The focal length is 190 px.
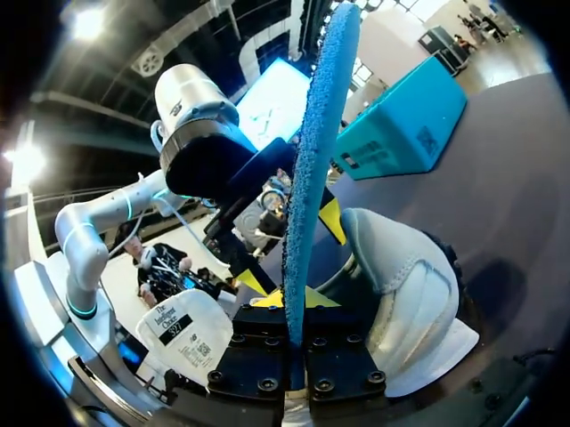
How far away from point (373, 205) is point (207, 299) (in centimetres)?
33.3

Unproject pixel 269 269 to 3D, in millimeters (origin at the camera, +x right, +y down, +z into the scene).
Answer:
(-97, 176, 626)

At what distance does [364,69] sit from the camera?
4.279 meters

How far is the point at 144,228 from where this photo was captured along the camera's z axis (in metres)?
4.337

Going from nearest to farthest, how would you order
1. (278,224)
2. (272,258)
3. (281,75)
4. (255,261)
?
(255,261) → (272,258) → (281,75) → (278,224)

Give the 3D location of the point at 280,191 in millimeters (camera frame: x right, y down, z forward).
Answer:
(-289, -478, 3271)

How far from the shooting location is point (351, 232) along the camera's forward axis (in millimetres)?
97

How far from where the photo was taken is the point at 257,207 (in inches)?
124.75

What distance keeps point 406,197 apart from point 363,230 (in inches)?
9.37

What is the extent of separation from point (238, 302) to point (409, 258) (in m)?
0.672

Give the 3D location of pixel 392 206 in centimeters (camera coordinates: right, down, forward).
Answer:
(16.2, -2.1, 29.2)

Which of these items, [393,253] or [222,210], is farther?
[222,210]

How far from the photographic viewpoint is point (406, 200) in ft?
0.875

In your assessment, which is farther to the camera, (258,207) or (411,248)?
(258,207)

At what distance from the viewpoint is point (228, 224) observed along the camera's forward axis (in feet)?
0.629

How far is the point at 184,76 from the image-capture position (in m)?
0.179

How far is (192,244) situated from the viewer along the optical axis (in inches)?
182.02

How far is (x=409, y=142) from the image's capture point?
24.5cm

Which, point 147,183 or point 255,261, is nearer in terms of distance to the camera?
point 255,261

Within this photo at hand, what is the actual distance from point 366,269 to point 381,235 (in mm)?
19

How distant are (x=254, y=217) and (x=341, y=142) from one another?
279.8cm

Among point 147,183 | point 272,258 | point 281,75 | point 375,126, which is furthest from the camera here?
point 281,75

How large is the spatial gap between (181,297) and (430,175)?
1.189ft
